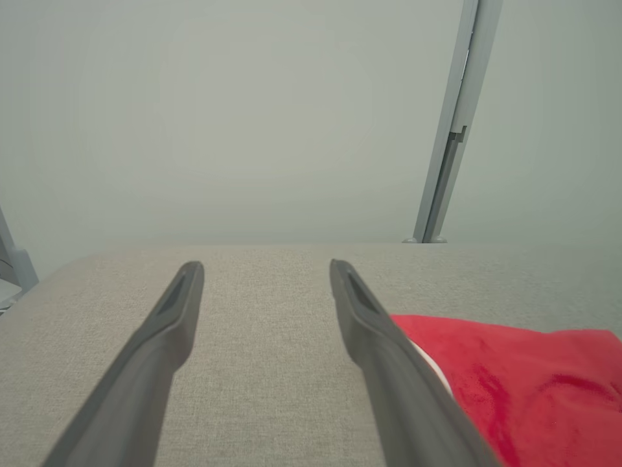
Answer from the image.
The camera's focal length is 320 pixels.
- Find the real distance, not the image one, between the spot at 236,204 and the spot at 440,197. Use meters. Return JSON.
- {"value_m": 0.470}
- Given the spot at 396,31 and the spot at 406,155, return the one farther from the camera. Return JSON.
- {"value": "spot at 406,155"}
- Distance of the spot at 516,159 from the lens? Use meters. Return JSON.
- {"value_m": 0.751}
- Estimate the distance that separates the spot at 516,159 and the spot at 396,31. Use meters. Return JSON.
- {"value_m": 0.392}
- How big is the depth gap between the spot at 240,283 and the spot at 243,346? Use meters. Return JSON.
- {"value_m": 0.092}
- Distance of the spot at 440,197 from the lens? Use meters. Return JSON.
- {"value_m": 0.776}
